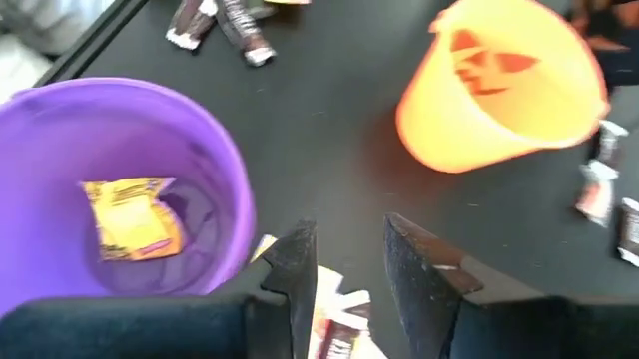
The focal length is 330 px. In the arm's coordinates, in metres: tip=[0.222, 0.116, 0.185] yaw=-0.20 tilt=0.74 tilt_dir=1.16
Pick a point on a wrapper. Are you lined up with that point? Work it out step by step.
Wrapper: at (324, 334)
Spot straight below the gripper: (288, 274)
Offset right in the picture ≈ 0.030 m
Offset up in the picture ≈ -0.046 m
Picture right, in the arm's axes = (cos(yaw), sin(yaw)) = (cos(-0.20), sin(-0.20)) = (0.980, -0.199)
Picture up, in the arm's axes = (-sin(yaw), cos(yaw)) = (0.199, 0.980)
Move = offset right · picture right + offset up · picture up = 0.030 · (0.980, -0.199) + (-0.046) · (0.199, 0.980) = (0.020, -0.051) m
Target = tip + move = (0.222, 0.116) + (0.020, -0.051) = (0.242, 0.065) m
Length of the move = √(0.020² + (-0.051)²) = 0.055 m
Lined up (within 0.02 m)? 0.055 ≥ 0.02, so no
